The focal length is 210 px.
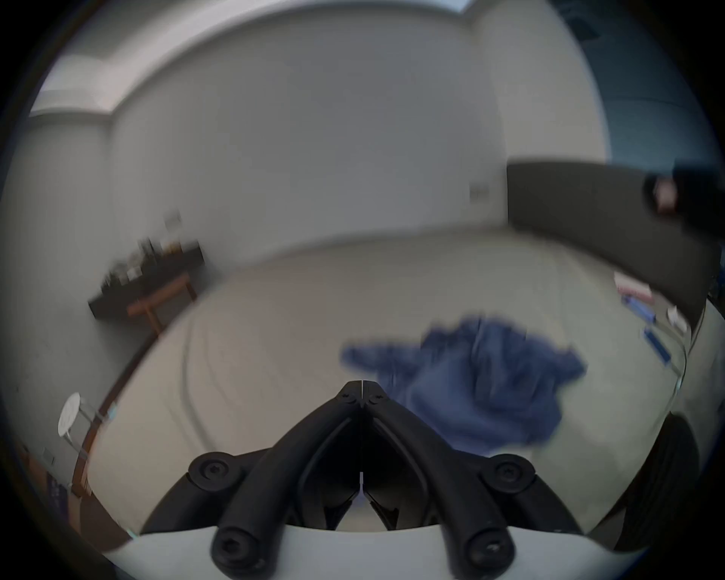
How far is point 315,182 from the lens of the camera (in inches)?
46.03

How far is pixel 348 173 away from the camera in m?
1.168

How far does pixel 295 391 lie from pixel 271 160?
4.217 feet

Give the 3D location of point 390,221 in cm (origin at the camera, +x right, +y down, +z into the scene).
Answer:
(17.8, -44.9, 132.4)

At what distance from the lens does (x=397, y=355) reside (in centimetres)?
40.8

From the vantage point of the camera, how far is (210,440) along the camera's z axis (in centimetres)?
25.9

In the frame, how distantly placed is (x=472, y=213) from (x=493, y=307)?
1109 millimetres

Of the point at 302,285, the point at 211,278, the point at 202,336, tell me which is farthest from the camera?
the point at 211,278

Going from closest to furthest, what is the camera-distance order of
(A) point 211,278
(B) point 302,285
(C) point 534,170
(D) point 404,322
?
(D) point 404,322, (B) point 302,285, (C) point 534,170, (A) point 211,278

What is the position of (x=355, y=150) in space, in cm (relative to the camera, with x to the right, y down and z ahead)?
(-4.7, -84.1, 111.1)

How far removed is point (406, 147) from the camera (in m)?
1.122

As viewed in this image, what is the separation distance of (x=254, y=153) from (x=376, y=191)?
811 mm

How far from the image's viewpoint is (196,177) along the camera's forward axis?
1.024 metres

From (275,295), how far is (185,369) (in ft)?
1.422

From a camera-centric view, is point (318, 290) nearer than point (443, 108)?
Yes

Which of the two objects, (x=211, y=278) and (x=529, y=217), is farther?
(x=211, y=278)

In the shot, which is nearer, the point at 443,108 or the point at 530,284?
the point at 530,284

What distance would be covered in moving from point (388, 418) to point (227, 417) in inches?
15.97

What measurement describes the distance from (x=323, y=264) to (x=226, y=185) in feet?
2.898

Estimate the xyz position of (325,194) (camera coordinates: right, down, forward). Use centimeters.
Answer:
(-22.7, -58.7, 121.1)

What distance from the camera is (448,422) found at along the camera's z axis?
235mm

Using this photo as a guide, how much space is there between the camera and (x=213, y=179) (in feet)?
3.466

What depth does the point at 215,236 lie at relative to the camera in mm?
1225
